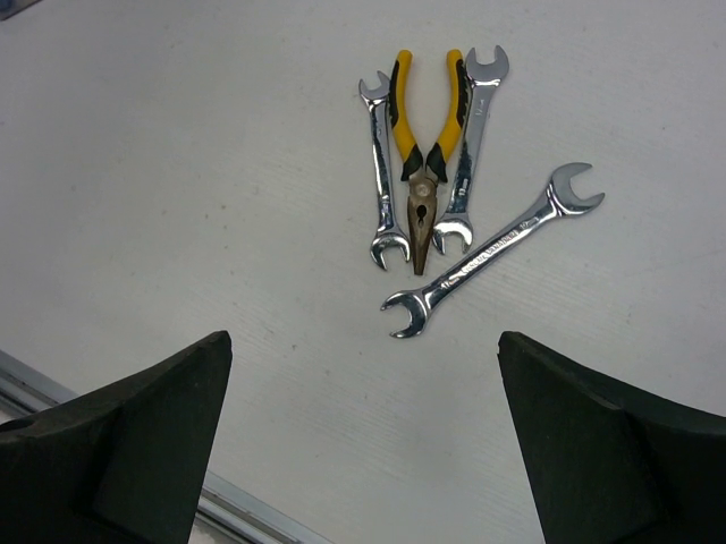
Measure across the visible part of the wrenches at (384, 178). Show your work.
True span ~ 12.3 cm
Endpoints: (378, 86), (389, 247)
Span in the image = sqrt((389 - 378)**2 + (247 - 86)**2) = 161 px
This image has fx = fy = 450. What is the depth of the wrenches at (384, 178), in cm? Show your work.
Depth = focal length * true span / span in the image = 450 * 12.3 / 161 = 34.4 cm
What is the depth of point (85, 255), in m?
0.36
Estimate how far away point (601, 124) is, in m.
0.32
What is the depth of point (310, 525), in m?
0.32
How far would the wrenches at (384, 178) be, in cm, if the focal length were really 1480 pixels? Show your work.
Depth = focal length * true span / span in the image = 1480 * 12.3 / 161 = 113.1 cm
